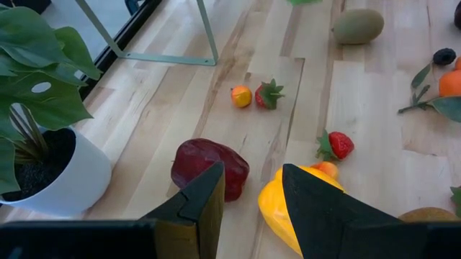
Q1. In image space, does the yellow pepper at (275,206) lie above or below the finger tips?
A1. The yellow pepper at (275,206) appears below the finger tips in the image.

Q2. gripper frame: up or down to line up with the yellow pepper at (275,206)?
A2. Go down.

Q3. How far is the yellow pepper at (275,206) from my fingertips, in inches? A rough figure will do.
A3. That's about 4 in.

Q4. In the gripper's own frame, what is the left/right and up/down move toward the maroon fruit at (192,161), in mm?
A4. Move the gripper 51 mm to the left and 55 mm down.

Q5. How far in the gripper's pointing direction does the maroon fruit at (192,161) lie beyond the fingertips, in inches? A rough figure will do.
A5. 5 in in the pointing direction.

